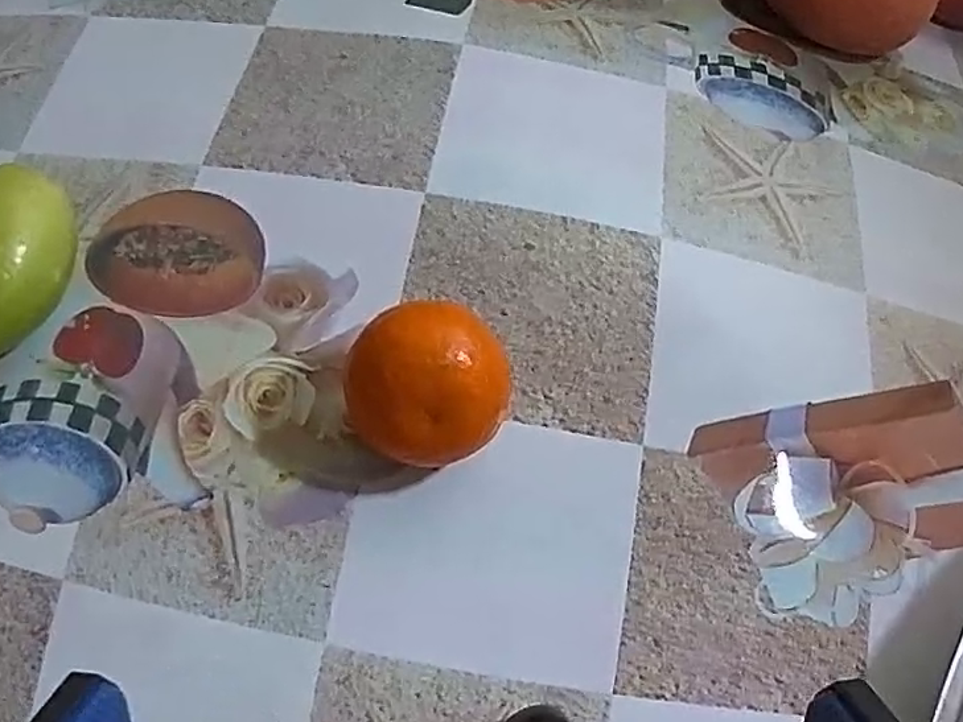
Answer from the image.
A guess about which side of the green fruit at (8,242) the orange at (427,379) is on turned out correct. Which side was guessed, right or left? Answer: right
Which of the orange at (427,379) or the green fruit at (8,242) would a right-to-left scan of the image pass over second? Answer: the green fruit
